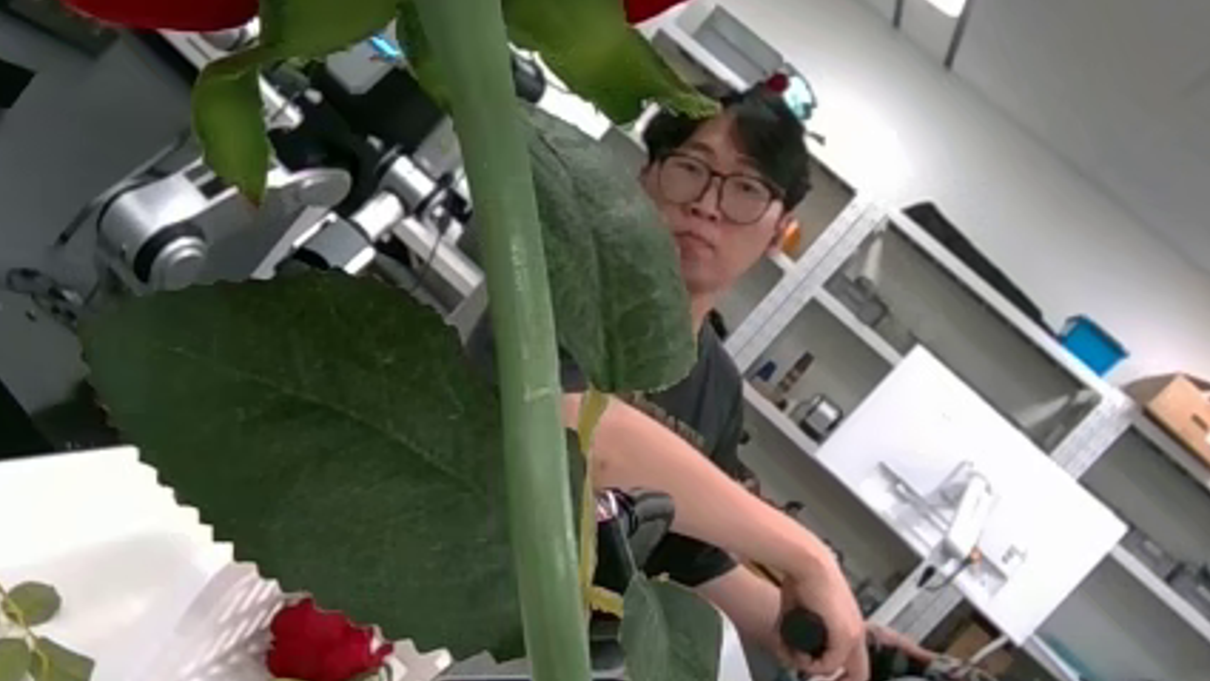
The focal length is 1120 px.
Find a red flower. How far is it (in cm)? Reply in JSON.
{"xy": [300, 639], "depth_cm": 72.5}
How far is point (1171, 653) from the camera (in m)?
5.039
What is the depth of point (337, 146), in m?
2.180
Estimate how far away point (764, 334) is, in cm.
558.2
